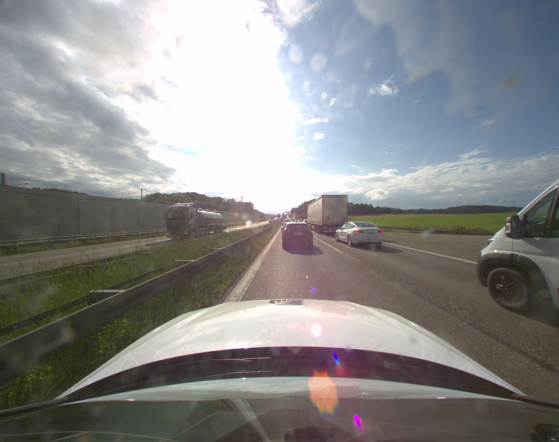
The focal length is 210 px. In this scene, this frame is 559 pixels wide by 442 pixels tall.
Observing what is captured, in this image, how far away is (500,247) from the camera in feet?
11.9

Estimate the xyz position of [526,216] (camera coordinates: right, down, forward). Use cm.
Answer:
(386, -5, 332)

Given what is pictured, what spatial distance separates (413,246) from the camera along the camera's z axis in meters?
11.6

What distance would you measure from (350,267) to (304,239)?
15.1 ft

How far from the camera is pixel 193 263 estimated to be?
432 cm

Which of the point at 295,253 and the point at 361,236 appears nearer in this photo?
the point at 295,253

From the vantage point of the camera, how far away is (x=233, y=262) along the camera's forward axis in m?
6.23

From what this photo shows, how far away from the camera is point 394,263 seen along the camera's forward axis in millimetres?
7239

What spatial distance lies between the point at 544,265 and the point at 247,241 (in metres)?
9.46

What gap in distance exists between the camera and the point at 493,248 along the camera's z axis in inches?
147

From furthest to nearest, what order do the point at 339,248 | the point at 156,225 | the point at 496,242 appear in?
the point at 156,225
the point at 339,248
the point at 496,242

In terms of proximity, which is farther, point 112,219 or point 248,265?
point 112,219

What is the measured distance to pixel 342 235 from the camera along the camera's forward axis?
1383 centimetres

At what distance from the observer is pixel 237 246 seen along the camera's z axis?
8468 mm

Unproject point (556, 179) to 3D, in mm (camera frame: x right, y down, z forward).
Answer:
(3664, -538, 2805)

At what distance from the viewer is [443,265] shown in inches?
265

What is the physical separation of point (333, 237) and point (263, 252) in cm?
951

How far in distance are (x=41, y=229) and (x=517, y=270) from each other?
33421 millimetres

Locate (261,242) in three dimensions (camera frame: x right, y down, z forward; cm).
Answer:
(-139, 141, 1296)

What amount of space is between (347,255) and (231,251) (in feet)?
15.5

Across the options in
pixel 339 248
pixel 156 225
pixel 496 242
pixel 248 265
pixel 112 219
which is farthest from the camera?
pixel 156 225

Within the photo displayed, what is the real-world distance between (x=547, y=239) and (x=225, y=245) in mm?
7933

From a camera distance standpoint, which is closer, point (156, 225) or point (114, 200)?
point (114, 200)
